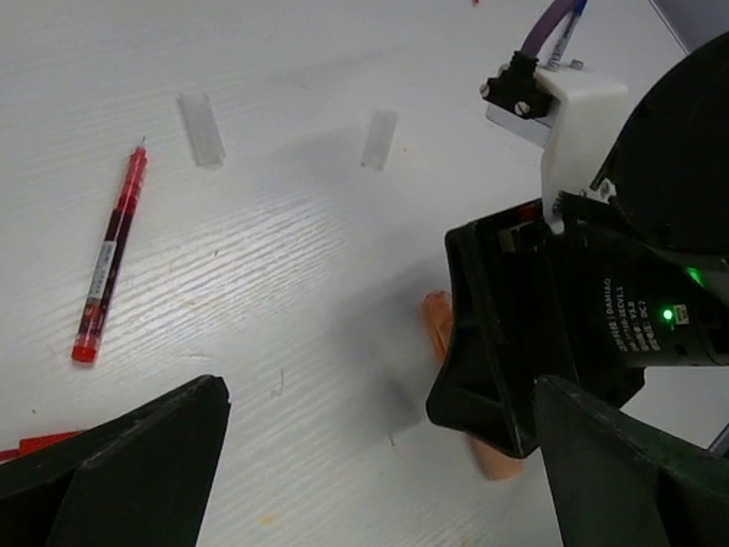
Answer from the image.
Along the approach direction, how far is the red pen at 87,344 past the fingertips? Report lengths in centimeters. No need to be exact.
7
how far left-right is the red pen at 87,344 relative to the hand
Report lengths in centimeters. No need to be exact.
left by 13
